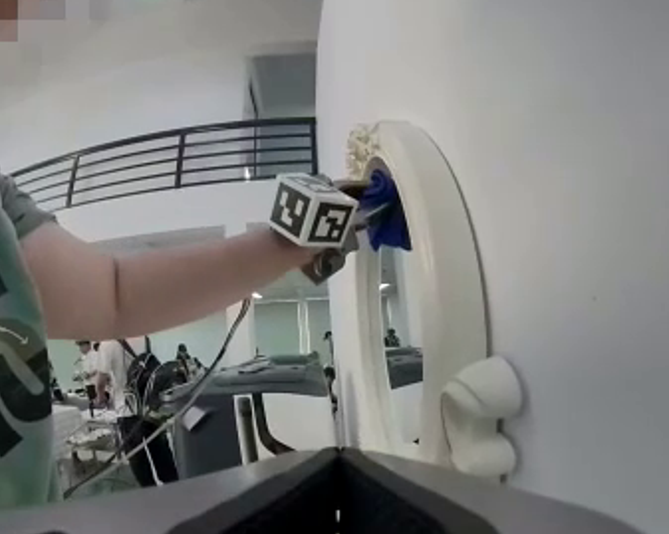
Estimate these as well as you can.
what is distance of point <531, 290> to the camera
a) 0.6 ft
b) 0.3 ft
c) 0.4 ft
a) 0.6 ft
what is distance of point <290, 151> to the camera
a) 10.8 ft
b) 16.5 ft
a) 10.8 ft
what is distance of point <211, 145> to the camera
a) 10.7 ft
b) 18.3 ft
a) 10.7 ft
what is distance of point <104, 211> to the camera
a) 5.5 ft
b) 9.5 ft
b) 9.5 ft
